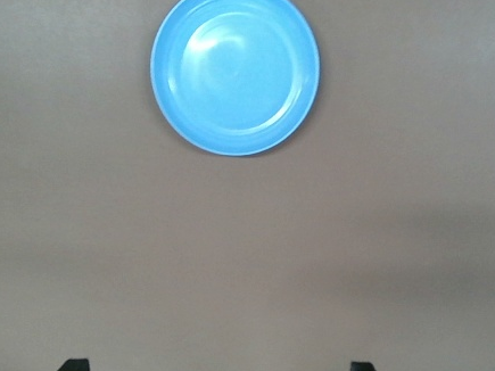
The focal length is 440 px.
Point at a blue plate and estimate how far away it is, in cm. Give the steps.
Pixel: (236, 50)
Opposite edges: (174, 7), (295, 128)
Span in pixels = √((295 − 174)² + (128 − 7)²) = 171 px
True span ≈ 19.8 cm
Depth = focal length × true span / span in pixels = 440 × 19.8 / 171 = 50.9 cm
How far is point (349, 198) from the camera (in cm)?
57.5
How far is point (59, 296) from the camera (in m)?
0.64
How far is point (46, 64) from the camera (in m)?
0.55
